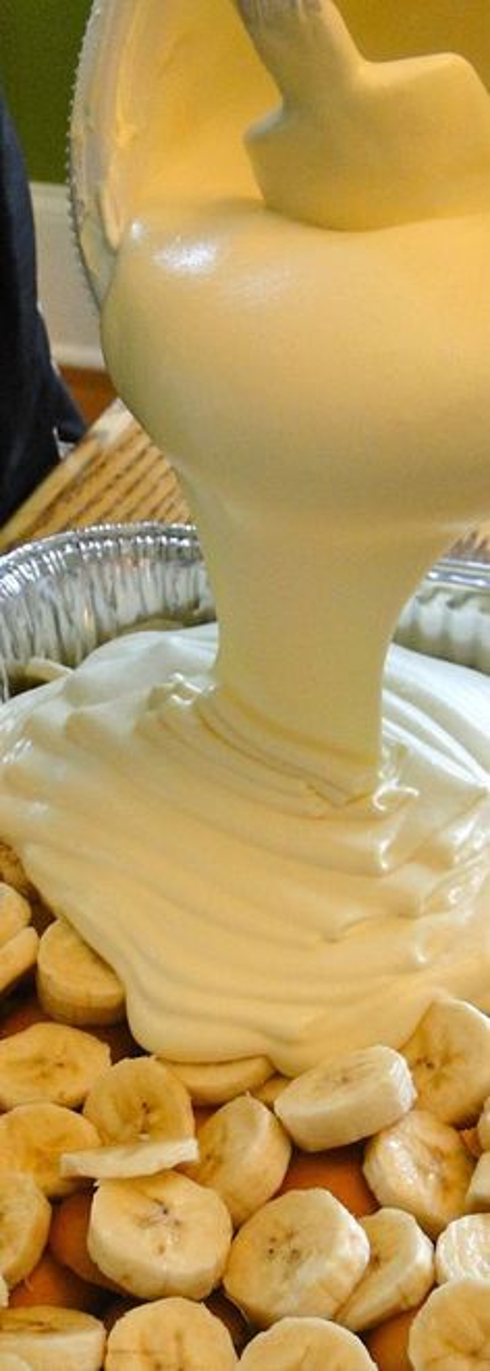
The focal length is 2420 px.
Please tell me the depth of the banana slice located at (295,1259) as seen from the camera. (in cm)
About 49.3 cm from the camera.
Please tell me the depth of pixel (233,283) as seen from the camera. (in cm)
About 48.6 cm from the camera.
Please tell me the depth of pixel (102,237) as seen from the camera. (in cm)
About 50.9 cm from the camera.
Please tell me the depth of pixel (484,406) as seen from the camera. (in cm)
About 48.1 cm from the camera.
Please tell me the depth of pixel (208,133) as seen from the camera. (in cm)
About 52.2 cm from the camera.
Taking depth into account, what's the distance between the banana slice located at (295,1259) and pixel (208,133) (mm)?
239 mm
